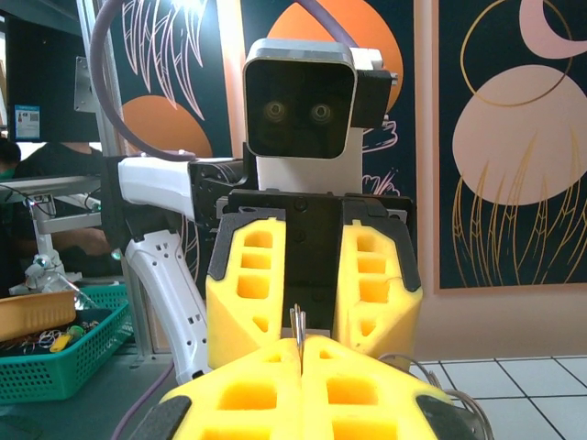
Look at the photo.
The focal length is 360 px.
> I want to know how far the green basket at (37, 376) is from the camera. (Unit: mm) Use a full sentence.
The camera is separated from the green basket at (37, 376) by 608 mm.
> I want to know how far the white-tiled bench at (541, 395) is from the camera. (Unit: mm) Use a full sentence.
The camera is separated from the white-tiled bench at (541, 395) by 561 mm.
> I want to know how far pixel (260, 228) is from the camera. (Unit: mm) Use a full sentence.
The camera is separated from pixel (260, 228) by 137 mm.
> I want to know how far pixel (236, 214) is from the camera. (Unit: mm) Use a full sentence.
The camera is separated from pixel (236, 214) by 145 mm.
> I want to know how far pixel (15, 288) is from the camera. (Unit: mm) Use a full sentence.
The camera is separated from pixel (15, 288) by 1074 mm.
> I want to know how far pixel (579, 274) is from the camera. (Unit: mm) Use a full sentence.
The camera is separated from pixel (579, 274) by 700 mm.
